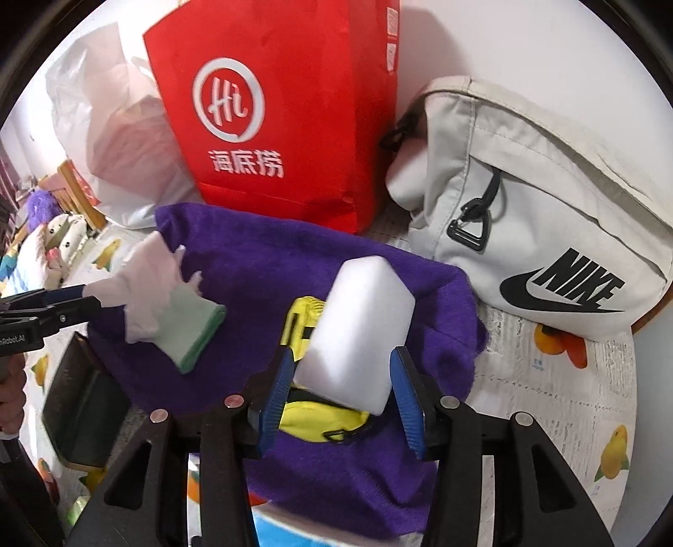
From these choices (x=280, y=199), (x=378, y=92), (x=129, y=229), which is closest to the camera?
(x=378, y=92)

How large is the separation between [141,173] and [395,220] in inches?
12.90

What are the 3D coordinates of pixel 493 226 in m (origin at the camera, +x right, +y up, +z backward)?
(0.111, 0.044, -0.163)

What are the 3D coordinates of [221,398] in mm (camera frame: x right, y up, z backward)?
(-96, -90, -177)

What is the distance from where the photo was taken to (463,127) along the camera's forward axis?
5.61 inches

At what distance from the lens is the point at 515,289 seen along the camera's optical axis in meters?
0.179

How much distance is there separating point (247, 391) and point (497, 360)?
0.203 meters

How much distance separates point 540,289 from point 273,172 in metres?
0.249

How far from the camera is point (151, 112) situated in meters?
0.222

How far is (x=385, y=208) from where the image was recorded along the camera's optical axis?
28.8 cm

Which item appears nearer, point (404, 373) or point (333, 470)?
point (404, 373)

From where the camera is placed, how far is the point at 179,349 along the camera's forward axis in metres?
0.191

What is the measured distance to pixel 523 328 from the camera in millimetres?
205

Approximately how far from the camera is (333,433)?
14.3 cm

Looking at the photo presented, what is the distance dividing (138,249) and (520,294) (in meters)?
0.353

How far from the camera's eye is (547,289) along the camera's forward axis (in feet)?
0.527

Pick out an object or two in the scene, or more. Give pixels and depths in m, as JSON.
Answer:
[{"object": "white sponge block", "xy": [358, 333], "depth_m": 0.129}, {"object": "white glove", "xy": [164, 302], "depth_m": 0.201}, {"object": "grey Nike pouch", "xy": [539, 227], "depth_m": 0.141}, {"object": "red paper bag", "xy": [286, 109], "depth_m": 0.157}, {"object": "purple towel", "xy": [295, 269], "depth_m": 0.244}]

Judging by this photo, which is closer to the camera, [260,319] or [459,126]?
[459,126]
